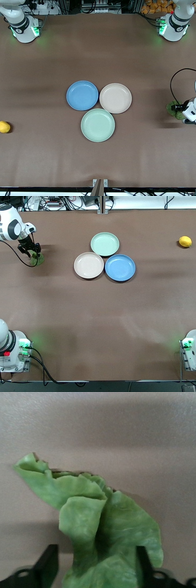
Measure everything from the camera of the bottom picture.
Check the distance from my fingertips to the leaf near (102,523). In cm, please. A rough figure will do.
3 cm
